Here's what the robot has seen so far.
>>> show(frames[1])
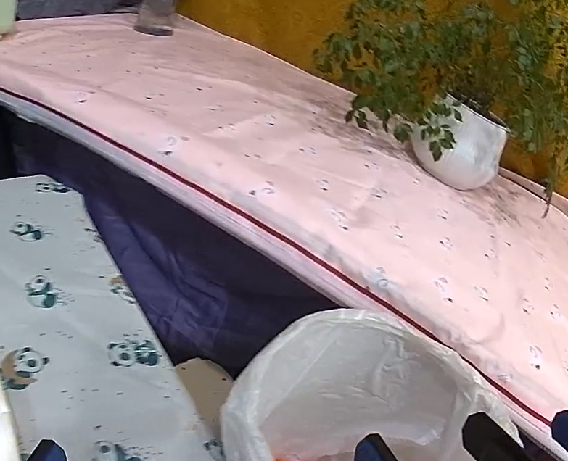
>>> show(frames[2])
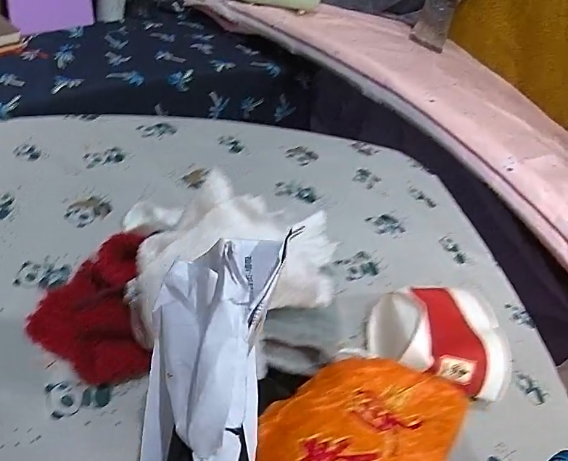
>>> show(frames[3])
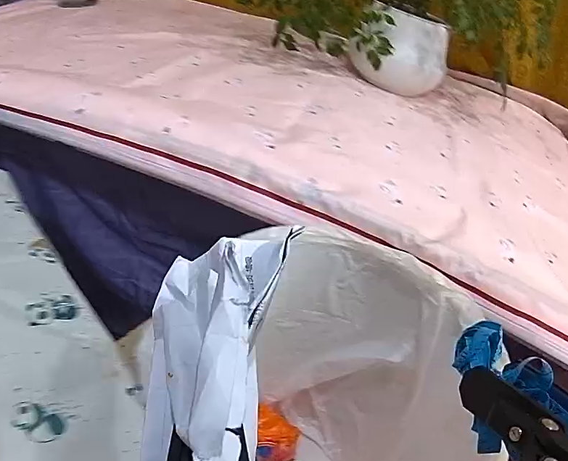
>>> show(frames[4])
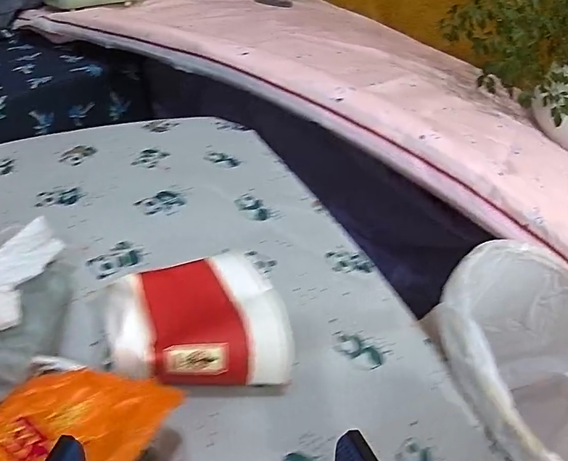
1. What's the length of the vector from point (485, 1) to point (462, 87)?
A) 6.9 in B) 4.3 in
A) 6.9 in
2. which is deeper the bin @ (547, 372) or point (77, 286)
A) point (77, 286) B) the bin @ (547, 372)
B) the bin @ (547, 372)
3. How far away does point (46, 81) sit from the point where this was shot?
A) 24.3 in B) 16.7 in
A) 24.3 in
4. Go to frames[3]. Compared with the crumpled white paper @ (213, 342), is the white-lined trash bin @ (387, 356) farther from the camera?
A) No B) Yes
B) Yes
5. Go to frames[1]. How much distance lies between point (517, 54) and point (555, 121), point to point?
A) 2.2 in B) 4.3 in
B) 4.3 in
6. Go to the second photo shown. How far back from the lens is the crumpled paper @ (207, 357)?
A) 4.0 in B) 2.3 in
A) 4.0 in
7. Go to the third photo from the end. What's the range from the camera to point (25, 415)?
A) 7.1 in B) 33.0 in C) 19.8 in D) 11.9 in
A) 7.1 in
